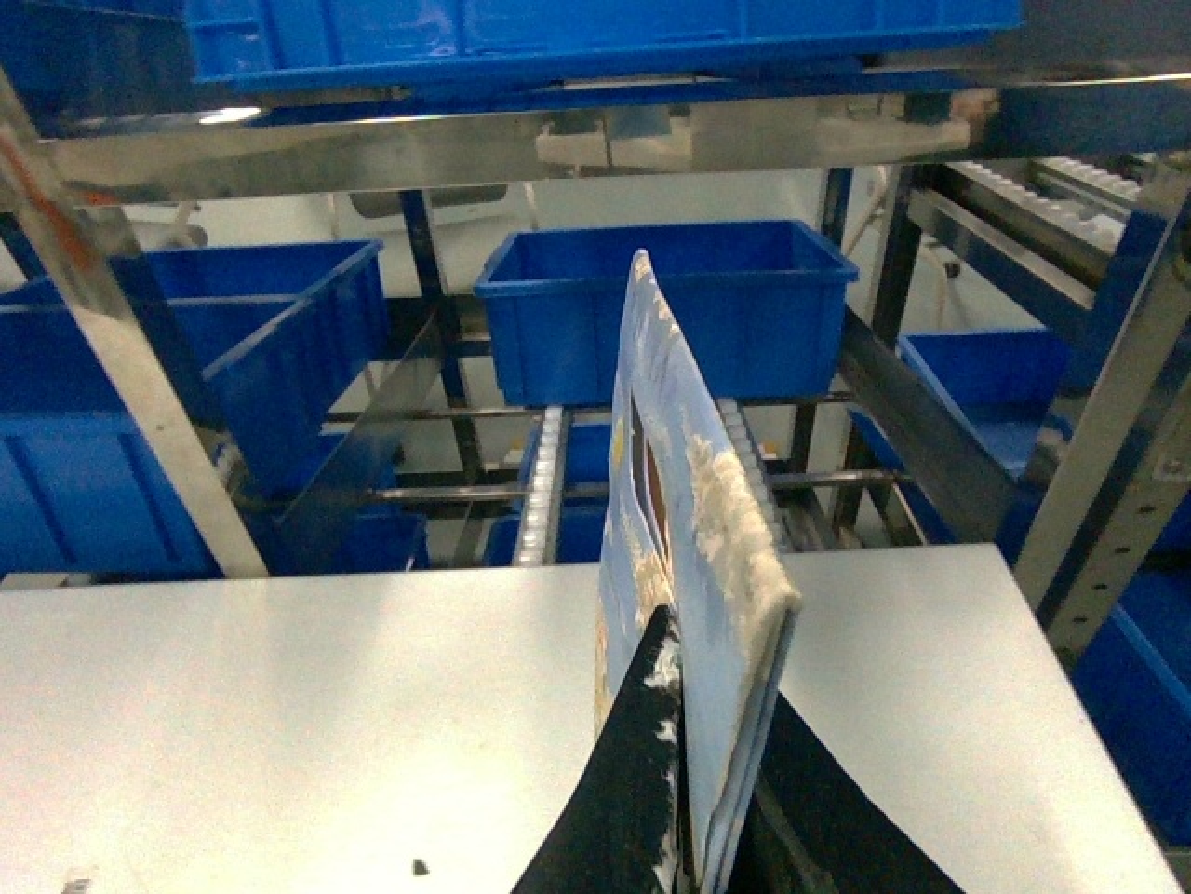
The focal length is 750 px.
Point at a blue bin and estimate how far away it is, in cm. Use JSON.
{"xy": [784, 345], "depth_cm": 96.7}
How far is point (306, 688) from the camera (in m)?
0.556
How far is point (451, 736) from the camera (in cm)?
51.8
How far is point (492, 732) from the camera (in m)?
0.517
